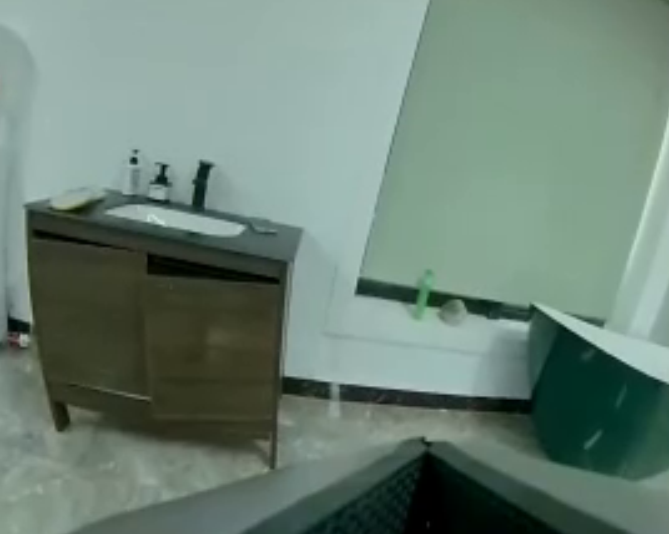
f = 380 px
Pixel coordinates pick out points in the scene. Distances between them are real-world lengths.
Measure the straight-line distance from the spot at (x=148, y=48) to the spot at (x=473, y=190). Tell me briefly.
Around 1.49 metres.
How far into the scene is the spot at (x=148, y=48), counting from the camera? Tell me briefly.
Close to 1.32 metres.
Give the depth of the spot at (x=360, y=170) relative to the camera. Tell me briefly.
Looks like 1.46 metres.
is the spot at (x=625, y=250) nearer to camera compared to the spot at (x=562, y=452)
No
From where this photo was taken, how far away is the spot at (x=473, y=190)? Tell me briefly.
Close to 1.62 metres.
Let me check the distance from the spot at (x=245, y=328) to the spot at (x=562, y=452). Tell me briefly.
~1.38 metres
